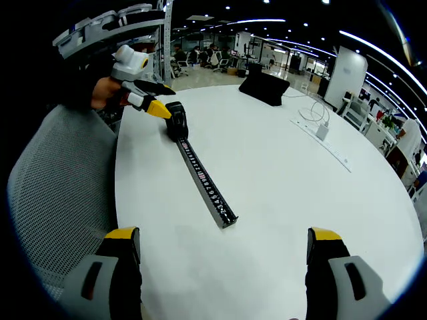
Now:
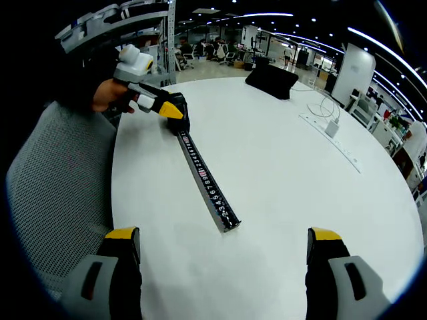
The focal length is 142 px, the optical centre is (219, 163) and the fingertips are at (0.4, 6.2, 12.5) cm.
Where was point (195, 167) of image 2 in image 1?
[194, 171]
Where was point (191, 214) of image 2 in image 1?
[192, 213]
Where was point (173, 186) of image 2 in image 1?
[174, 188]
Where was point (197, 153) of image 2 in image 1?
[196, 157]
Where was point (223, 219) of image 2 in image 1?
[222, 215]
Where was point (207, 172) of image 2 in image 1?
[206, 174]
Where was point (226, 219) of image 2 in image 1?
[224, 216]
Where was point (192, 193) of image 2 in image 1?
[192, 195]
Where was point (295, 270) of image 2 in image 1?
[294, 269]
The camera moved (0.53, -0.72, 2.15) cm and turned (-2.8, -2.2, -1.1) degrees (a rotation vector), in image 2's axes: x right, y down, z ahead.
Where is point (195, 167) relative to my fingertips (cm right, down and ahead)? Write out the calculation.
Same point in image 1: (194, 171)
Lens distortion: small
With the camera's turn undone = (194, 171) rotated by (2.8, 2.2, 1.1) degrees = (200, 164)
Parallax in x = 200 − 195 = 5 px, too small to triangulate
Estimated depth ≈ 23.8 cm
Right of the camera = (x − centre x) × depth / focal length = (195 − 219) × 23.8 / 142 = -4.0 cm
Down from the camera = (y − centre y) × depth / focal length = (167 − 163) × 23.8 / 142 = 0.7 cm
Offset = (right, down, depth) − fingertips = (-4.0, 0.7, 23.8) − (0.4, 6.2, 12.5) = (-4.4, -5.5, 11.3) cm
Between the fingers? no
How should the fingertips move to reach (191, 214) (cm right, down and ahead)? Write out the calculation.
Same point in image 1: (192, 213)
Lens distortion: small
With the camera's turn undone = (192, 213) rotated by (2.8, 2.2, 1.1) degrees = (197, 205)
Parallax in y = 205 − 214 = -9 px, too small to triangulate
Estimated depth ≈ 19.6 cm
Right of the camera ≈ -4.0 cm
Down from the camera ≈ 7.4 cm
Offset = (right, down, depth) − fingertips = (-4.0, 7.4, 19.6) − (0.4, 6.2, 12.5) = (-4.4, 1.2, 7.1) cm
Between the fingers? no
